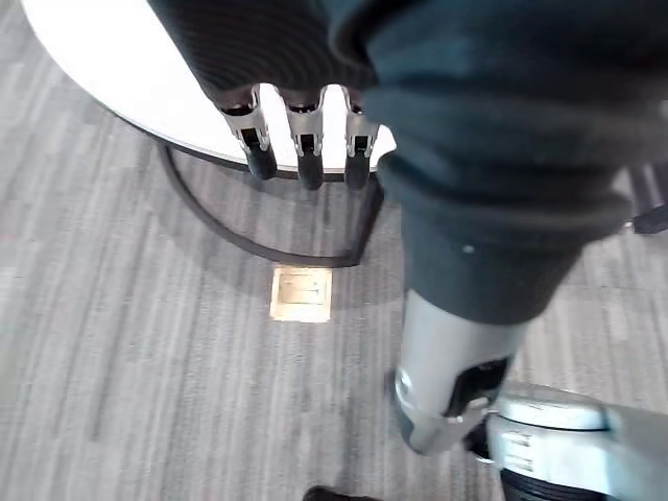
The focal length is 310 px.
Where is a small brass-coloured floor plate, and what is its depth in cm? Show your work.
Position in the image: (301, 292)
Edge pixels: (272, 292), (331, 297)
Size in pixels = sqrt((331 - 272)^2 + (297 - 292)^2) = 59 px
Actual size: about 12.7 cm
Depth = focal length * actual size / size in pixels = 310 * 12.7 / 59 = 66.7 cm
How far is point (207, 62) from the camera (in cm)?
8.4
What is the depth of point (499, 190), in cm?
6.5
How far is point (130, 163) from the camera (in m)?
0.743
